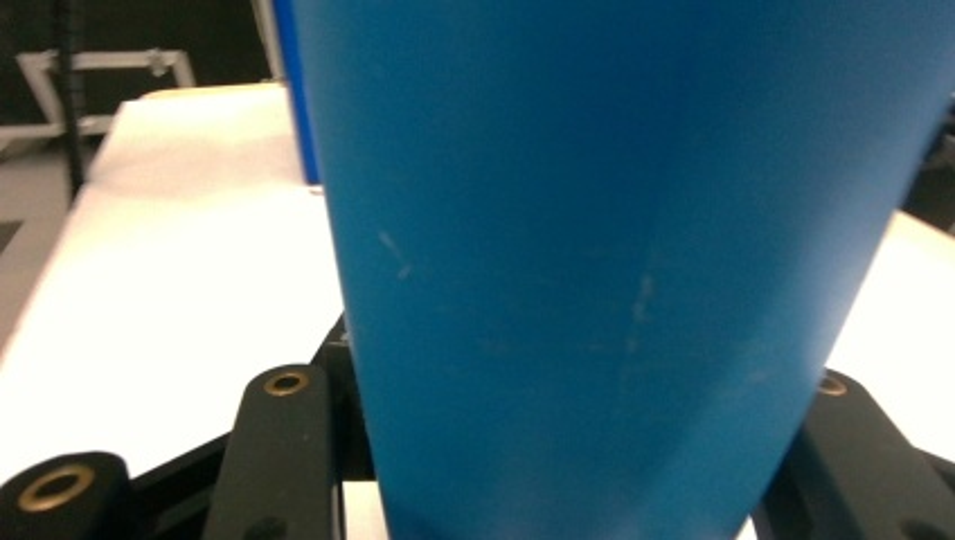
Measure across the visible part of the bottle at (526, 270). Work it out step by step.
True span ~ 5.3 cm
Edge pixels: (338, 270), (866, 270)
Apparent span = 866 - 338 = 528 px
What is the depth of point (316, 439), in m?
0.065
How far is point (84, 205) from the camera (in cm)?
30.9
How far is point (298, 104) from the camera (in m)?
0.308
